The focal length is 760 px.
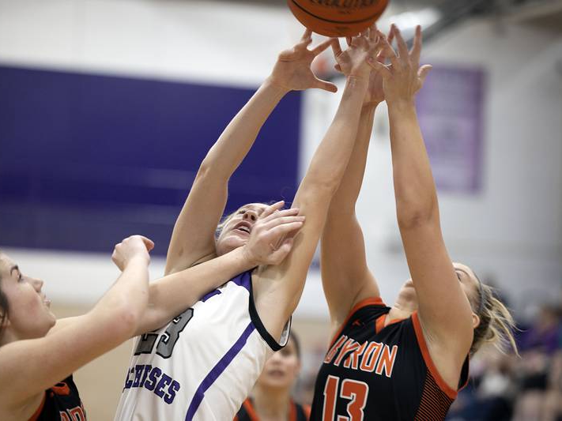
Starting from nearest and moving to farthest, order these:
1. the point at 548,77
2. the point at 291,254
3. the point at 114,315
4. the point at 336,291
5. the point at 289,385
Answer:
the point at 114,315 < the point at 291,254 < the point at 336,291 < the point at 289,385 < the point at 548,77

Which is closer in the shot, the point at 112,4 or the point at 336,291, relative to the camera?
the point at 336,291

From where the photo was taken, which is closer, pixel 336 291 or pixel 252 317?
pixel 252 317

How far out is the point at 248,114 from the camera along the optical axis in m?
2.90

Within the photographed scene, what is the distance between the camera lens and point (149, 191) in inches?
555

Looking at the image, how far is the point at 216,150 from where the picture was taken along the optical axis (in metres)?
2.89

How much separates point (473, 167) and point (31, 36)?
890cm

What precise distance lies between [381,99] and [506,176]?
1322cm

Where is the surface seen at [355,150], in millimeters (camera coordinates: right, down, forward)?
(300, -242, 3052)

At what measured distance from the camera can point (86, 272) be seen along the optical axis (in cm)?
1251

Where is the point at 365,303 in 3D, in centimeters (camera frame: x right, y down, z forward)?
(35, 38, 312)

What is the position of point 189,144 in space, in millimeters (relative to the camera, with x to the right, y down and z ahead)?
(-1764, -1263, 14624)

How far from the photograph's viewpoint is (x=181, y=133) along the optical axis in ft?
47.8

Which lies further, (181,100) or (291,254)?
(181,100)

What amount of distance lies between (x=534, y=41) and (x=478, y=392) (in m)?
8.82

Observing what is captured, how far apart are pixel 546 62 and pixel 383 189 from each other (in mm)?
4689

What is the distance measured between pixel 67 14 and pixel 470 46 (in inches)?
316

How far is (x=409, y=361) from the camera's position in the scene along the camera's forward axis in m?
2.78

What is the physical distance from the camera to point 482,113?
1540 cm

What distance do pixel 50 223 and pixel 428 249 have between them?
10.8 meters

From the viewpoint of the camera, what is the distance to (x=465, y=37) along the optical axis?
15.6 m

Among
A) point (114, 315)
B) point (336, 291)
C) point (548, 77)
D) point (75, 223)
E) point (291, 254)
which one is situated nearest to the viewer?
point (114, 315)

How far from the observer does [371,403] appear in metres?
2.75
